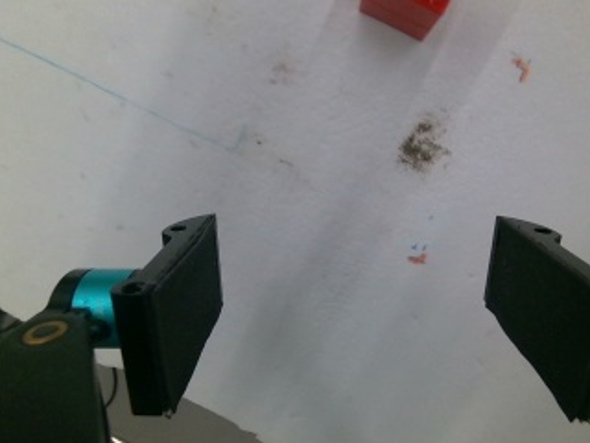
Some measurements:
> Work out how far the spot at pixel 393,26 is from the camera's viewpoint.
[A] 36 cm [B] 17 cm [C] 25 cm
[B]
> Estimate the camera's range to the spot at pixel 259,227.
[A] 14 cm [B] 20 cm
[B]
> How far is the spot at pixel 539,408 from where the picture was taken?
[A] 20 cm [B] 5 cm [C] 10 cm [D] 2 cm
[A]
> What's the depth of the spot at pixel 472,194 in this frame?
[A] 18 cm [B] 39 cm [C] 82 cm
[A]
